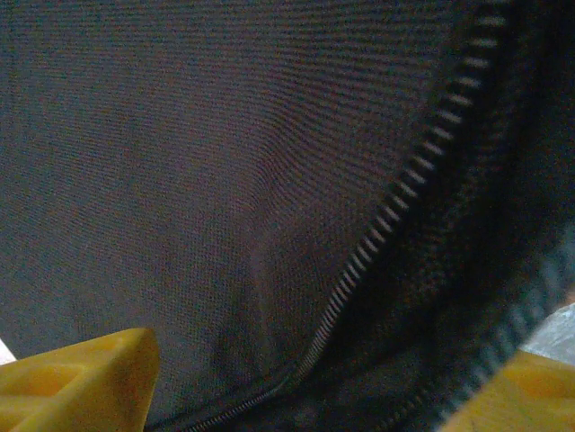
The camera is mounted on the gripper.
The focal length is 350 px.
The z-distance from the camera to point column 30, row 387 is 69 millimetres.
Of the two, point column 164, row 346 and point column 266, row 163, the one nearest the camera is point column 266, row 163.
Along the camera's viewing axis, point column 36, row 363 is 71 millimetres out.
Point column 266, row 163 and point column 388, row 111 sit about 40 millimetres from each other.
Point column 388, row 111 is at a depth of 69 millimetres.
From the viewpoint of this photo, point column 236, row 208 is 109 millimetres away.
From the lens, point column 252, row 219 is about 105 millimetres away.
